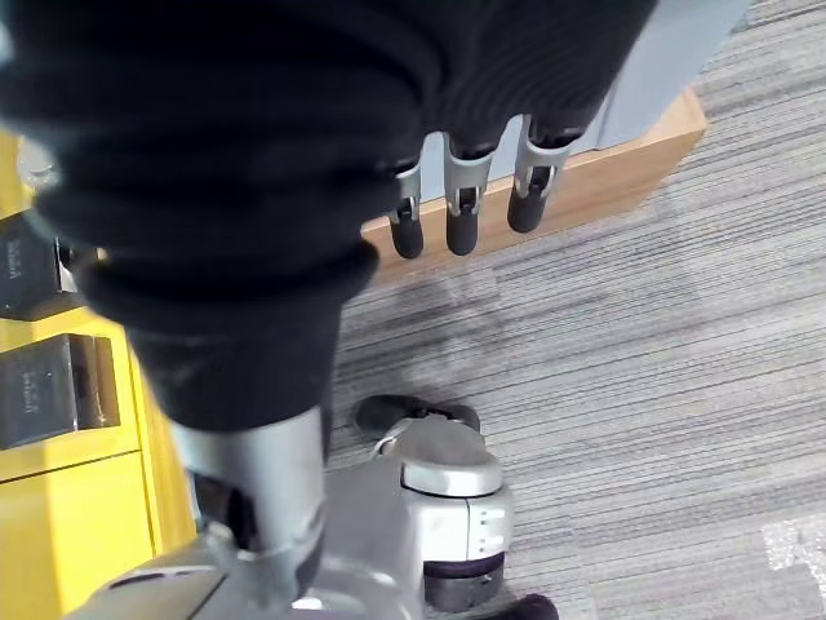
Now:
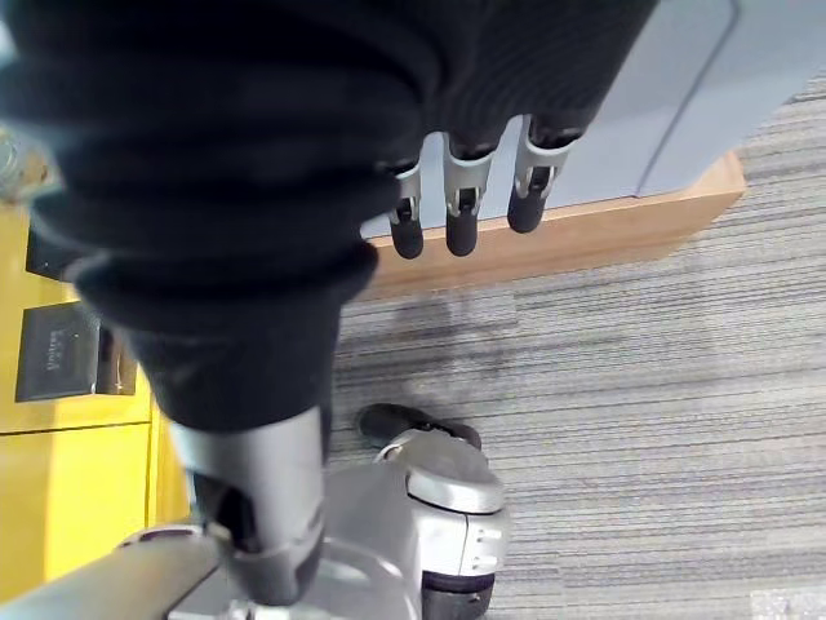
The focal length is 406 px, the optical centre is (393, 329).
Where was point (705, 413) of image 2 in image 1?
[696, 359]
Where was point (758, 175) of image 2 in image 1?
[720, 109]
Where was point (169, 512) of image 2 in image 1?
[176, 533]
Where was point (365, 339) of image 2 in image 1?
[350, 333]
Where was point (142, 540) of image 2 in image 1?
[107, 587]
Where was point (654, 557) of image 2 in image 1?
[664, 506]
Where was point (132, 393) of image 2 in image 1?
[117, 423]
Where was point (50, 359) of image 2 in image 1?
[28, 402]
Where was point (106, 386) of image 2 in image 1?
[88, 421]
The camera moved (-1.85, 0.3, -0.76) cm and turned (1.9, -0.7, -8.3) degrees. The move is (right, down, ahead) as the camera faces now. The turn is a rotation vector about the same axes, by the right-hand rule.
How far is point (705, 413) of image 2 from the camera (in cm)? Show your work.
In image 1: (696, 359)
Lens distortion: small
Without the rotation = (696, 359) rotated by (-1.9, 0.7, 8.3) degrees = (697, 417)
Shift in x = 697 - 705 = -8 px, too small to triangulate
Estimated depth ≈ 60.4 cm
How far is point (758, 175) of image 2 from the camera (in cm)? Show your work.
In image 1: (720, 109)
Lens distortion: small
Without the rotation = (720, 109) rotated by (-1.9, 0.7, 8.3) degrees = (751, 173)
Shift in x = 751 - 758 = -7 px, too small to triangulate
Estimated depth ≈ 64.5 cm
